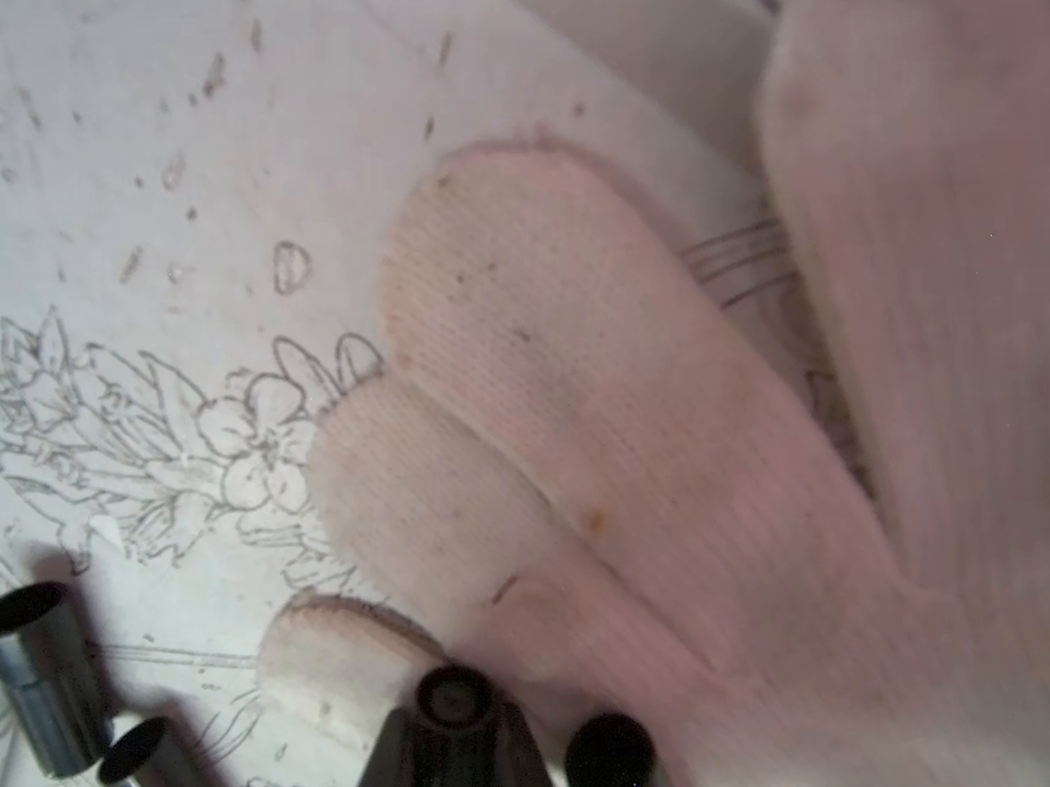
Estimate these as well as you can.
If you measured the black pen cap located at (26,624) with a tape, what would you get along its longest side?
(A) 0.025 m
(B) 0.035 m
(B)
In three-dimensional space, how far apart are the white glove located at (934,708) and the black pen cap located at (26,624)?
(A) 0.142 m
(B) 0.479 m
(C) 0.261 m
(A)
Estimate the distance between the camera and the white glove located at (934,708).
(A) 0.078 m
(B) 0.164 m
(A)
